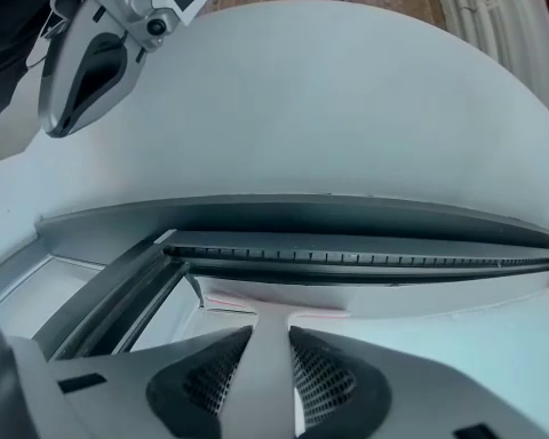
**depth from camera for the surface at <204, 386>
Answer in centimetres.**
The surface at <204, 386> appears at a camera distance of 4.9 centimeters.

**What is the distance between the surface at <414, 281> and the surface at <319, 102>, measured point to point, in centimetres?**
A string stretched from the surface at <414, 281> to the surface at <319, 102> would measure 22.2 centimeters.

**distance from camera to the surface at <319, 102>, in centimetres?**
In this image, the depth of the surface at <319, 102> is roughly 18.1 centimeters.

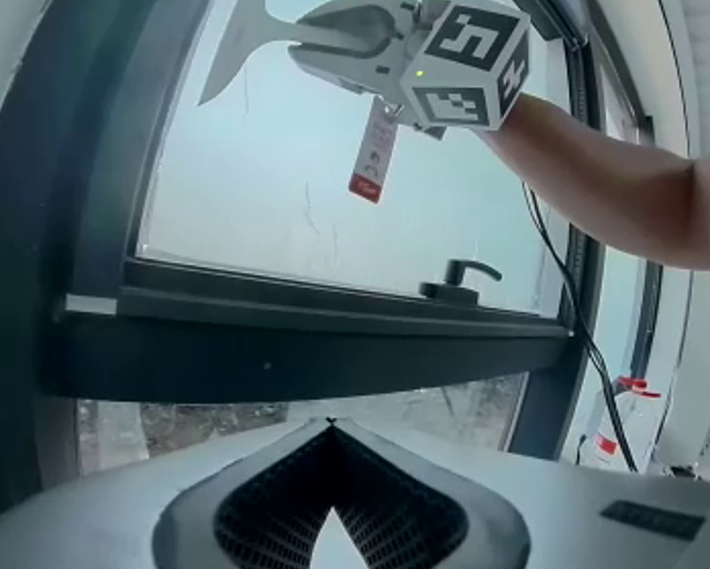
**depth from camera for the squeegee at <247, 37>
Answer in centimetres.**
The squeegee at <247, 37> appears at a camera distance of 22.2 centimeters.

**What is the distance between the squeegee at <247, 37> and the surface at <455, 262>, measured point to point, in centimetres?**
A string stretched from the squeegee at <247, 37> to the surface at <455, 262> would measure 37.5 centimeters.

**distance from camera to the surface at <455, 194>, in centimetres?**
In this image, the depth of the surface at <455, 194> is roughly 46.2 centimeters.

